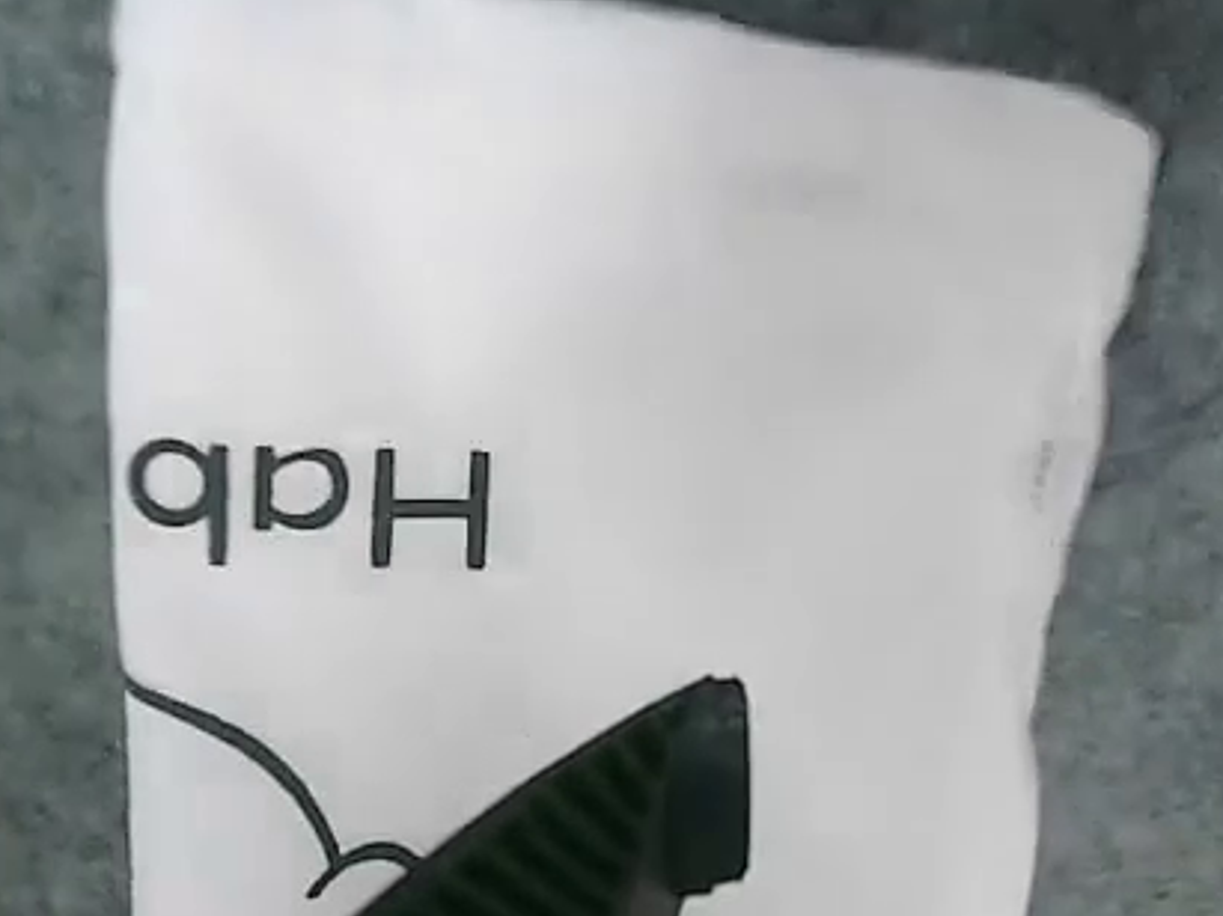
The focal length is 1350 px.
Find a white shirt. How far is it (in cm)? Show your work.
Position in the image: (605, 438)
Edges: (111, 488), (1041, 642)
Size in pixels = sqrt((1041 - 111)**2 + (642 - 488)**2) = 943 px
Real size ~ 15.0 cm
Depth = focal length * real size / size in pixels = 1350 * 15.0 / 943 = 21.5 cm
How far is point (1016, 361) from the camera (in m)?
0.215
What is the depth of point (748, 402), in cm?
21.3
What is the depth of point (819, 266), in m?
0.210
